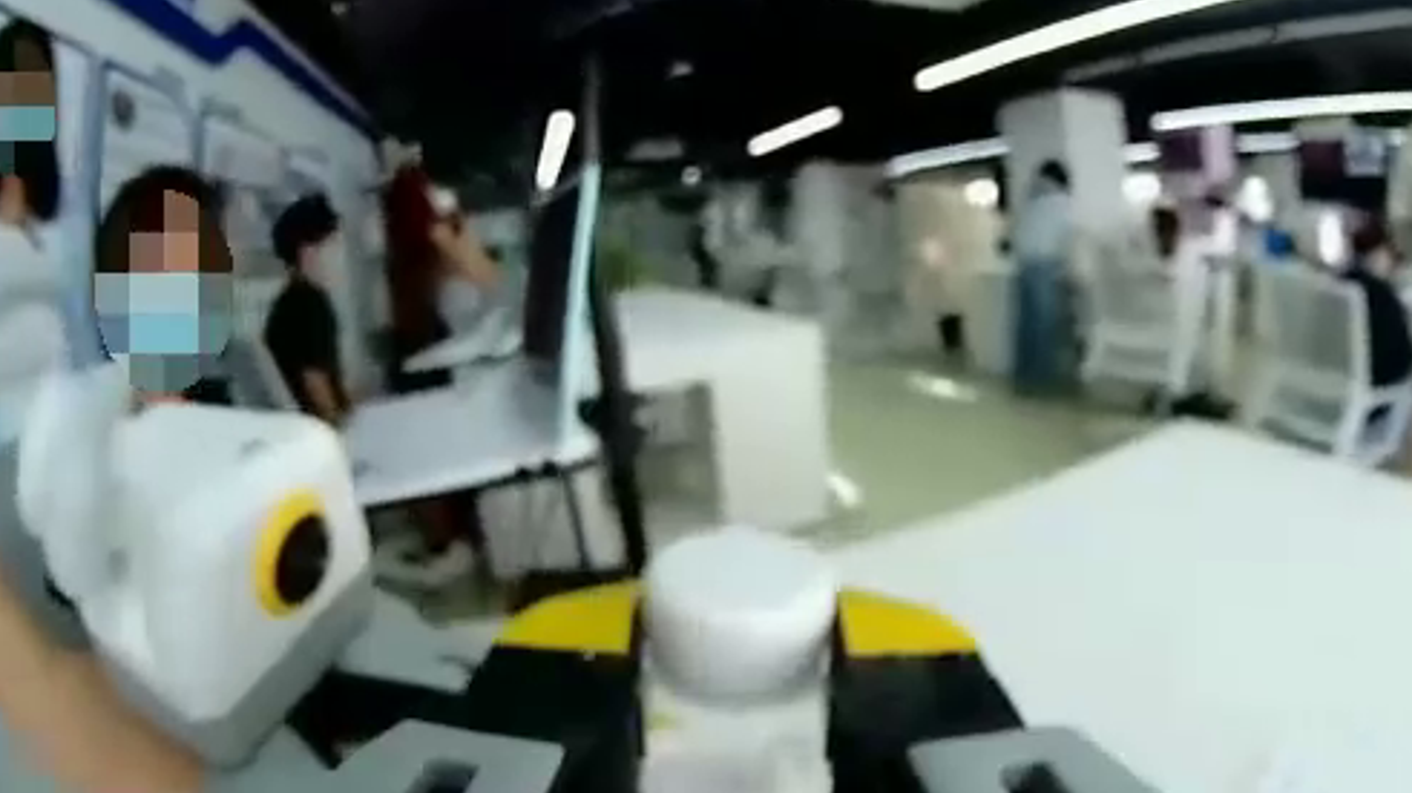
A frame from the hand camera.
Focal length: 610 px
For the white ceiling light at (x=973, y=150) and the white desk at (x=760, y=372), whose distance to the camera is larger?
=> white ceiling light
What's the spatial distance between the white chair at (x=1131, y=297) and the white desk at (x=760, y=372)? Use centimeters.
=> 172.8
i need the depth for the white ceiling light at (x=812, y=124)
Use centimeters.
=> 532.7
